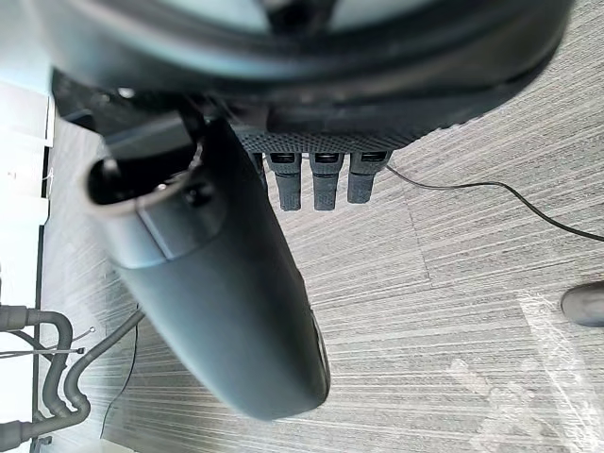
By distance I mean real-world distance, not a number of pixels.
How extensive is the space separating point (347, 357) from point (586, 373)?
17.91 inches

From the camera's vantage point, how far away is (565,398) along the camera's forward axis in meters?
0.466

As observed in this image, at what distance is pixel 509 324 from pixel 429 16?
63.0 cm

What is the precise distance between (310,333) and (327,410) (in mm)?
809

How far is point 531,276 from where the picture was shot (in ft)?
1.638

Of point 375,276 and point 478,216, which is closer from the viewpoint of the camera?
point 478,216

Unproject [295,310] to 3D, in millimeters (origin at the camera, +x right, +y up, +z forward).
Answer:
(-2, -18, 64)

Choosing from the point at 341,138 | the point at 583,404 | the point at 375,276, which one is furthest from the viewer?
the point at 375,276

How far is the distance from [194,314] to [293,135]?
5.2cm

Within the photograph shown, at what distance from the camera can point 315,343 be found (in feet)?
0.241

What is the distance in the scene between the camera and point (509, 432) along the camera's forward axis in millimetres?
515

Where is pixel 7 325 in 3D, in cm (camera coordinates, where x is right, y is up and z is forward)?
(-87.3, -26.9, 80.9)

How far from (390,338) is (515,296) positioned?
27.1 centimetres

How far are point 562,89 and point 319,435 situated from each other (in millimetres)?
931

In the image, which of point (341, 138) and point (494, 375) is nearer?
point (341, 138)

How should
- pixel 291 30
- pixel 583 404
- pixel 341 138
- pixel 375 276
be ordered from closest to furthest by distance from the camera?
pixel 291 30 → pixel 341 138 → pixel 583 404 → pixel 375 276

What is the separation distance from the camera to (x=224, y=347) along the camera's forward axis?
57 mm

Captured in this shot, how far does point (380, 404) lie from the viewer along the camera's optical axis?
664mm

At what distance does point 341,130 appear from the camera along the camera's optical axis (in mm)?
67

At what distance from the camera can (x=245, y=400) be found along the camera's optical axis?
0.067 m

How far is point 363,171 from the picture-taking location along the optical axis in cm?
14.2

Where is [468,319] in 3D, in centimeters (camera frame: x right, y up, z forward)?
(32.3, -17.3, 56.4)
